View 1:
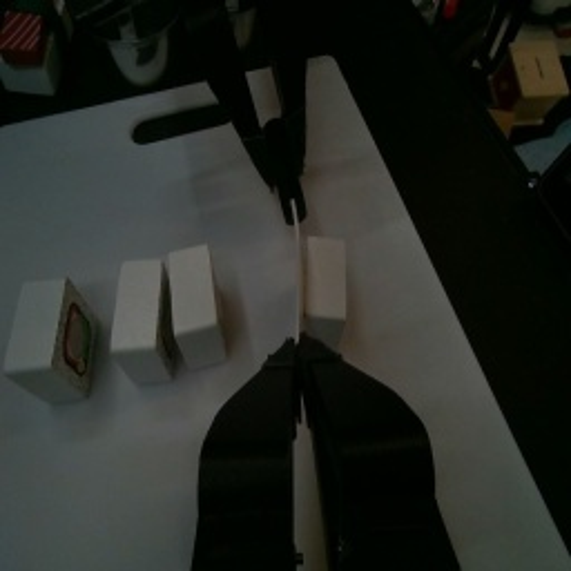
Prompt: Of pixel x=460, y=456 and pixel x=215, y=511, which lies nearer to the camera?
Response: Pixel x=215, y=511

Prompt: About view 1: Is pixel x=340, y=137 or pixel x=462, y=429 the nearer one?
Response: Pixel x=462, y=429

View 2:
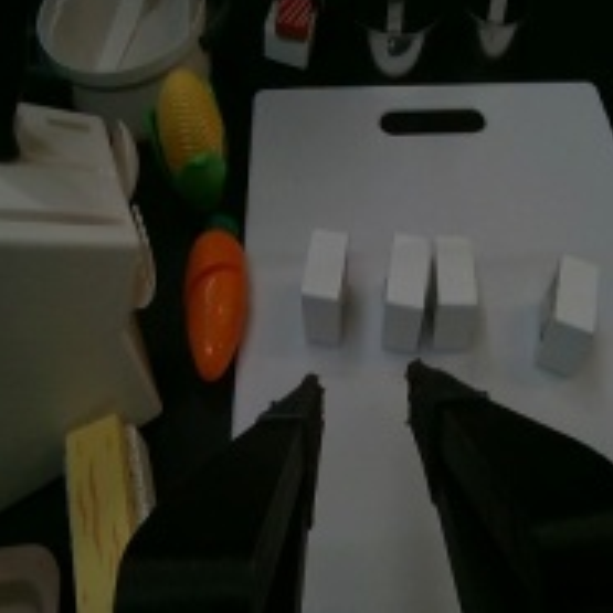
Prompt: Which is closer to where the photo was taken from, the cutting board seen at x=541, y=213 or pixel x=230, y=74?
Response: The cutting board seen at x=541, y=213

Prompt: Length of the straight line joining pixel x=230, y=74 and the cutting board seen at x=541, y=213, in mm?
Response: 287 mm

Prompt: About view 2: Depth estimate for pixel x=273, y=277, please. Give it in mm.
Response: 379 mm

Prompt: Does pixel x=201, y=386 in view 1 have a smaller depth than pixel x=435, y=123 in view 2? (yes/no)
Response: Yes

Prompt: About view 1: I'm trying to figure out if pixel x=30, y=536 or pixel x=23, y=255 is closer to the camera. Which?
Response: Pixel x=30, y=536

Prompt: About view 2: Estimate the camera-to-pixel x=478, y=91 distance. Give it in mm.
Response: 448 mm

